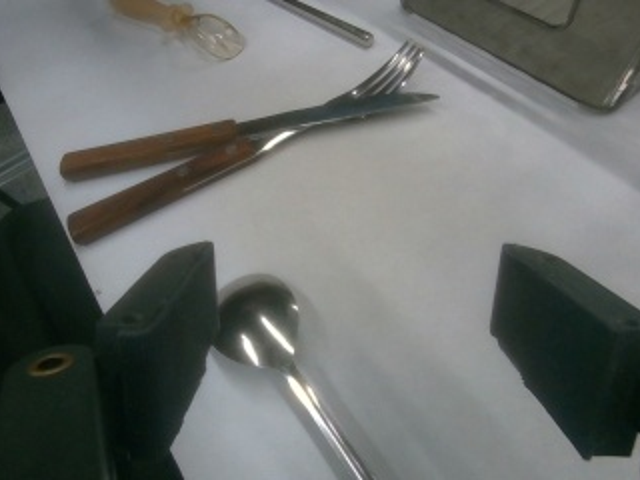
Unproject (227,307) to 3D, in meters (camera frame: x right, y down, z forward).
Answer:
(-0.037, 0.027, 0.175)

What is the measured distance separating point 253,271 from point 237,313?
2.7 centimetres

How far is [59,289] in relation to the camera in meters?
0.27

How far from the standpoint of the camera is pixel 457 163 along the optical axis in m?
0.21

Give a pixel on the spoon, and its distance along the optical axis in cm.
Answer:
(267, 335), 16.4 cm

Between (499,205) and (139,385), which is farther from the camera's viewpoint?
(499,205)

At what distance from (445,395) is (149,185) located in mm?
163

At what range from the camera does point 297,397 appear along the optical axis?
0.16 m

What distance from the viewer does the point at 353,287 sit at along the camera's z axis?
0.603ft

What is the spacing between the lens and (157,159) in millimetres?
229

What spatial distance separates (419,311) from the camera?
0.573ft

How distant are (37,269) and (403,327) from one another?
245 mm

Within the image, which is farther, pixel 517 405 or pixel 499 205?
pixel 499 205

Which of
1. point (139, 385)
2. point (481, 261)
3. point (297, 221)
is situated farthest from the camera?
point (297, 221)

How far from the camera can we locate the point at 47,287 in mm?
274

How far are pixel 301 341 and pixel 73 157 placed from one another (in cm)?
16.2

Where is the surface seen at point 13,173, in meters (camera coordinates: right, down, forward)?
(-0.833, -0.182, 1.163)

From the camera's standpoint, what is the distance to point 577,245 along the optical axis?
182 millimetres
